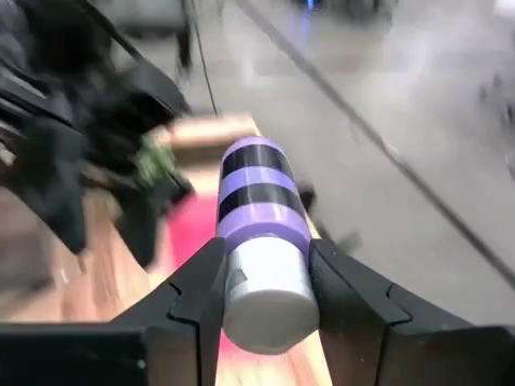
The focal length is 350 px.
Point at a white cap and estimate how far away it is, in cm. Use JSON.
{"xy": [272, 309], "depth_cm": 8.8}
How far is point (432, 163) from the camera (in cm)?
242.9
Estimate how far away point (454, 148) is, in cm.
260.3
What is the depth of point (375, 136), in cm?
263.9
